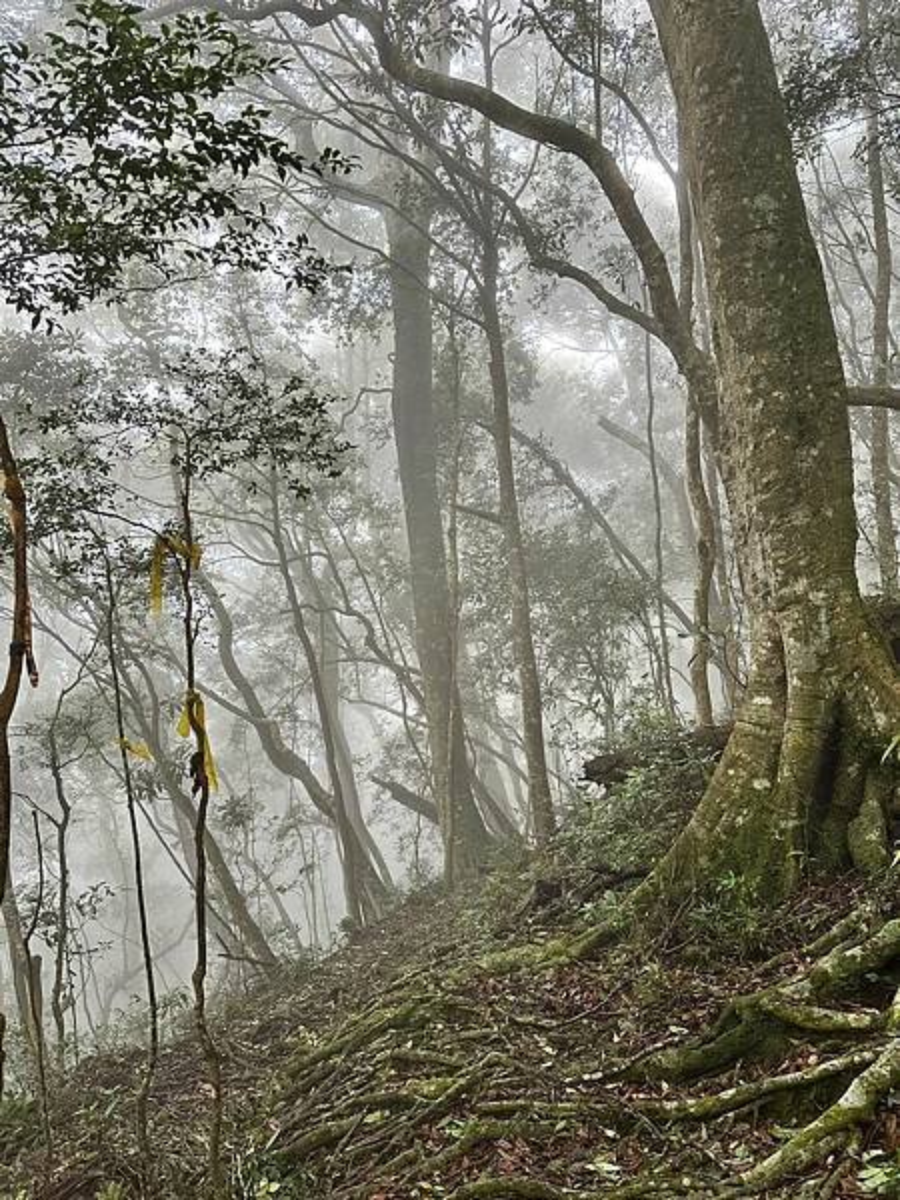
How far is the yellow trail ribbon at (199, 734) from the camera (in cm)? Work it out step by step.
Edges: (192, 690), (210, 790)
Actual size ~ 31.0 cm
Apparent size = sqrt((210 - 192)**2 + (790 - 690)**2) = 102 px
Focal length ~ 1020 px
Depth = focal length * actual size / apparent size = 1020 * 31.0 / 102 = 310.0 cm
